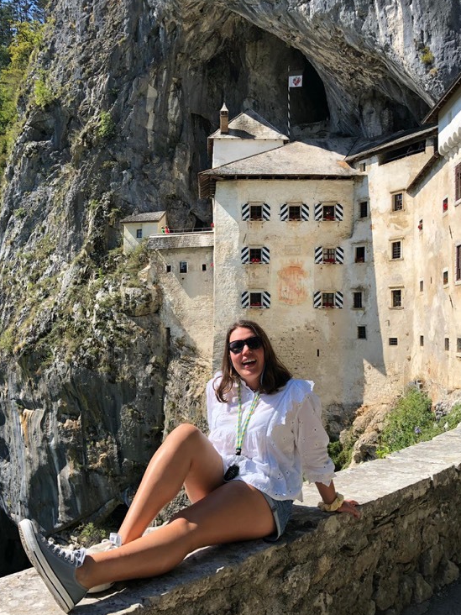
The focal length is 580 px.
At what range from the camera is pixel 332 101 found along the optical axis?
97.2ft

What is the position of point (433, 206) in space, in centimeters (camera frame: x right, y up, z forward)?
(696, 346, 1982)

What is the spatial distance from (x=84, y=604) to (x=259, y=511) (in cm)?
95

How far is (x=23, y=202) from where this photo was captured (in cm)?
4105

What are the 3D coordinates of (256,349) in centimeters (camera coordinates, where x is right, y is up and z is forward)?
(16, -25, 348)

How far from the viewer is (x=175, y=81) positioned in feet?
113

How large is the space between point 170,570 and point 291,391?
1.20 m

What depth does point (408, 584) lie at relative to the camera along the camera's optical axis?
11.6 feet

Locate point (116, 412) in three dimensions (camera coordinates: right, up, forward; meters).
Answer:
(-5.85, -5.36, 29.59)

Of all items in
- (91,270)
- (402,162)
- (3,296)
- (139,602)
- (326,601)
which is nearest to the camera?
(139,602)

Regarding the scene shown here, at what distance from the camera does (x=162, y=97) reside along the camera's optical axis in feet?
113

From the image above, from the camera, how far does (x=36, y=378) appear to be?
3213cm

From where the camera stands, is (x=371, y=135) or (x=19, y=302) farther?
(x=19, y=302)

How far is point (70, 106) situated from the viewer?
38.3m

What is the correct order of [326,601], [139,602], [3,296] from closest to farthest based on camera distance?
[139,602], [326,601], [3,296]

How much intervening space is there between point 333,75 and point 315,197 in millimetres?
5980

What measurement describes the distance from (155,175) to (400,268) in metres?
17.1

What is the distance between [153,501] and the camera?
284 centimetres

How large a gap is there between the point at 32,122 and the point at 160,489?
42301mm

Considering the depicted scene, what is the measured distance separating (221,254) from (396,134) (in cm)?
901

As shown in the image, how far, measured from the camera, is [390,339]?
931 inches

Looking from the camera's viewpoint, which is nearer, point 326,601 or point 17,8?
point 326,601
